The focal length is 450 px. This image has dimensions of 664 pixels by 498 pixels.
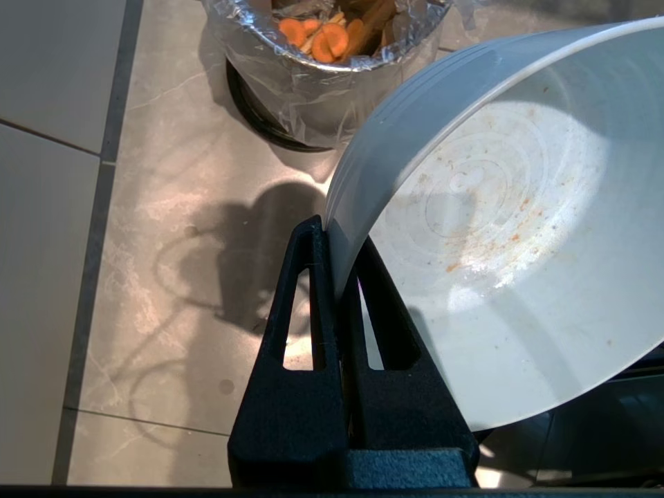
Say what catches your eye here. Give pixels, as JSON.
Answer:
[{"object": "dish", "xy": [538, 229]}]

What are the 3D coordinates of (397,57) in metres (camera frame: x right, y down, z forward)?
(0.048, -0.145, 0.347)

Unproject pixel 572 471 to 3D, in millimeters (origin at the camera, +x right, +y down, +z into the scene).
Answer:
(232, 216, 453)

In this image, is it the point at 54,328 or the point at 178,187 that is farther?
the point at 178,187

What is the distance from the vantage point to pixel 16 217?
1.147 ft

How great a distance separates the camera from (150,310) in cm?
62.0

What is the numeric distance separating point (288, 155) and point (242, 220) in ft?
0.367

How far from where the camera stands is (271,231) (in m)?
0.640

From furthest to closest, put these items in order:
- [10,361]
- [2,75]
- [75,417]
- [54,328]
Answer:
1. [75,417]
2. [54,328]
3. [10,361]
4. [2,75]

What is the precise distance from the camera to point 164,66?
607 mm

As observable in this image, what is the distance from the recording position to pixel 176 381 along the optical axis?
24.89 inches

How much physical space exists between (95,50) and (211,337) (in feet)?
1.286

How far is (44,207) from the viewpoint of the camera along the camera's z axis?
0.393 metres

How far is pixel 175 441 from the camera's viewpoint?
638 millimetres

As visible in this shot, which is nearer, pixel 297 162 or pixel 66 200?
pixel 66 200

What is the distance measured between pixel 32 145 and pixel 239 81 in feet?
1.045

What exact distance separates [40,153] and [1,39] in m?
0.101

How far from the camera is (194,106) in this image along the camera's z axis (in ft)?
2.020
